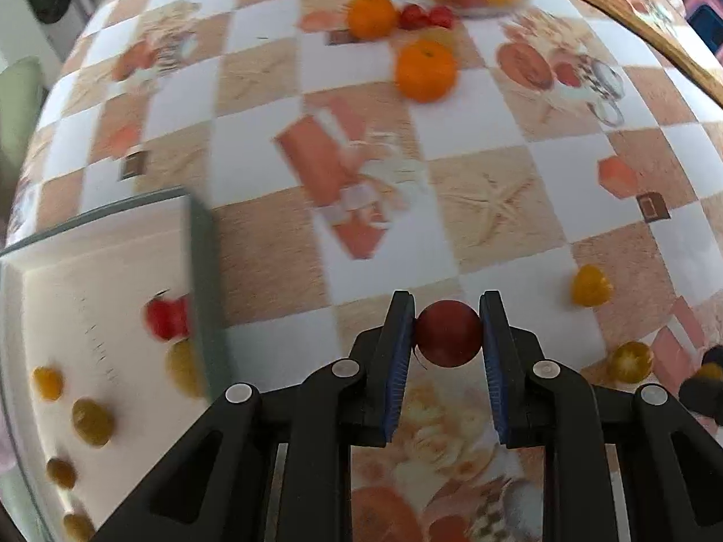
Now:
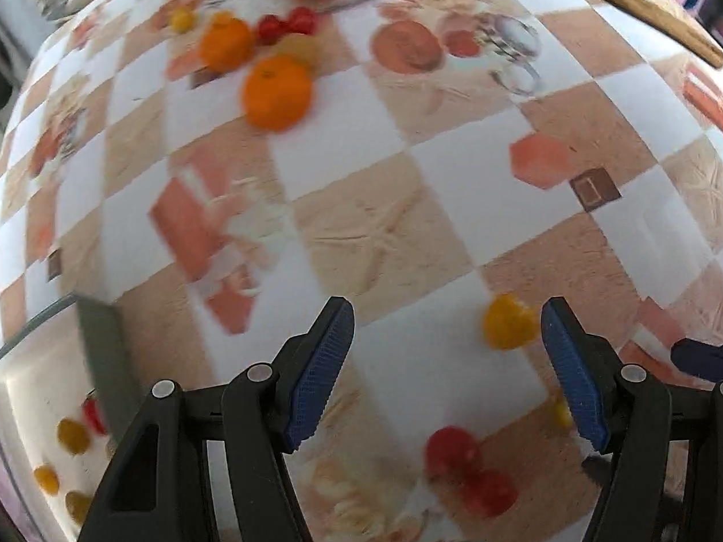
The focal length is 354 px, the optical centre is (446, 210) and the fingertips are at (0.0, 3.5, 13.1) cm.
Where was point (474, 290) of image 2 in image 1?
[565, 259]
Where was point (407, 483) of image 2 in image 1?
[489, 413]
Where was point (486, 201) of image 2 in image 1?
[578, 197]
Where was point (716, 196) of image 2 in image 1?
out of view
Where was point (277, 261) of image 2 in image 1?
[409, 205]
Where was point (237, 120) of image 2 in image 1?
[377, 83]
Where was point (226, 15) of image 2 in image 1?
out of view
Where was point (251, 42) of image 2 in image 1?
[393, 22]
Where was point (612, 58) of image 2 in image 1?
[674, 113]
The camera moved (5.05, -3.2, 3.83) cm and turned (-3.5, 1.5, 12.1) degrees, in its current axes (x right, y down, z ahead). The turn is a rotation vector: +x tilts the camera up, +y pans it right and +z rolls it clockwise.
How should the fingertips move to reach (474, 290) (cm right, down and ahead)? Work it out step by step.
Match in image 1: (565, 259)
Lens distortion: small
With the camera's turn undone = (565, 259) rotated by (3.5, -1.5, -12.1) degrees = (560, 212)
Disparity in x = 560 - 474 = 86 px
Pixels from centre = 560 - 446 = 114 px
Depth = (focal length × move right - pixels from centre × move ahead) / disparity = (354 × 5.05 - 114 × 3.83) / 86 = (1787.7 - 436.62) / 86 = 1351.08 / 86 = 15.7 cm
Right of the camera = (x - centre x) × depth / focal length = (474 - 446) × 15.7 / 354 = 1.2 cm
Down from the camera = (y - centre y) × depth / focal length = (290 - 210) × 15.7 / 354 = 3.5 cm
Offset = (right, down, depth) - fingertips = (1.2, 3.5, 15.7) - (0.0, 3.5, 13.1) = (1.2, 0.0, 2.6) cm
Would closing now pinch that exact spot? no
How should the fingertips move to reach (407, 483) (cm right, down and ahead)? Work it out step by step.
Match in image 1: (489, 413)
Lens distortion: too large to triangulate
Estimated depth ≈ 11.3 cm
Right of the camera ≈ -1.6 cm
Down from the camera ≈ 11.2 cm
Offset = (right, down, depth) - fingertips = (-1.6, 11.2, 11.3) - (0.0, 3.5, 13.1) = (-1.6, 7.7, -1.8) cm
Would closing now pinch that exact spot? no
